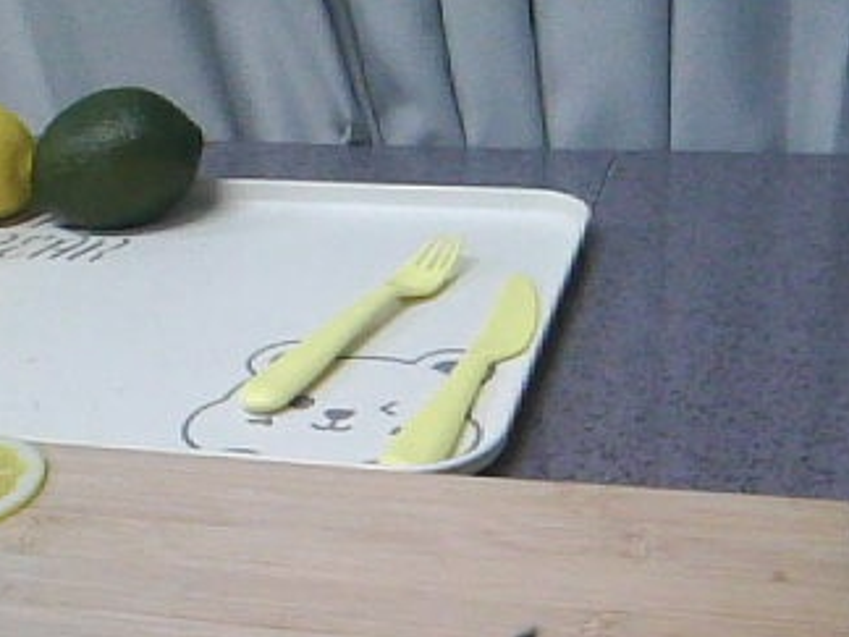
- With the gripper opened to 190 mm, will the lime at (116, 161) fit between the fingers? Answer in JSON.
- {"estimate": true}
